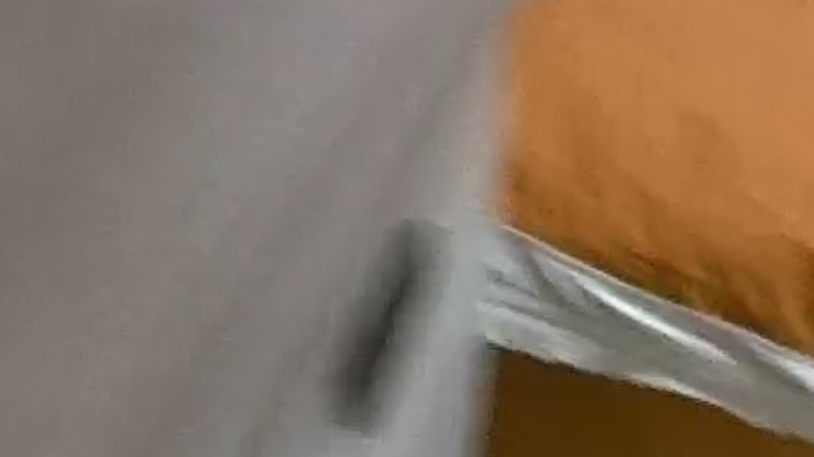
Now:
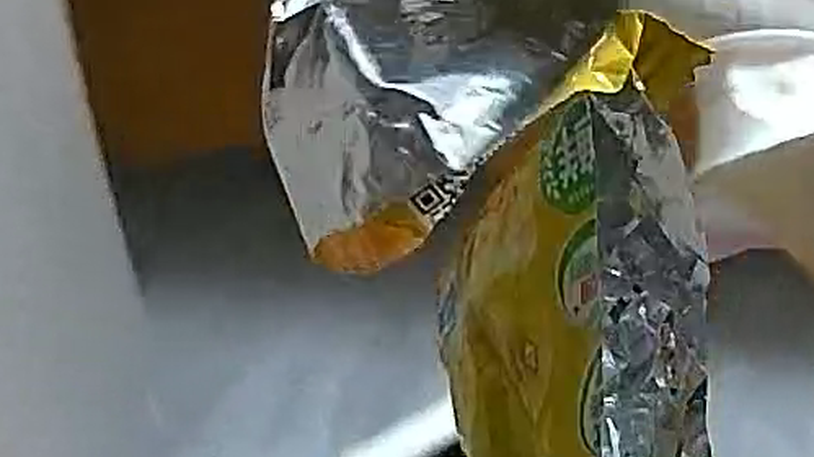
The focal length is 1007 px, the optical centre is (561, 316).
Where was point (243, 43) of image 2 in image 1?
[573, 426]
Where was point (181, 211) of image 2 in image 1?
out of view
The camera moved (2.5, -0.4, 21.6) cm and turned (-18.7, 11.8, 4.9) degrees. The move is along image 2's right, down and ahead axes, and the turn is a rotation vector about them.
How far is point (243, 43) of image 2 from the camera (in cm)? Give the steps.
Match in image 1: (573, 426)
Lens distortion: too large to triangulate
Depth ≈ 58.4 cm
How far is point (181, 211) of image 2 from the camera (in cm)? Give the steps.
Match in image 1: out of view, so can't triangulate
Depth ≈ 81.5 cm
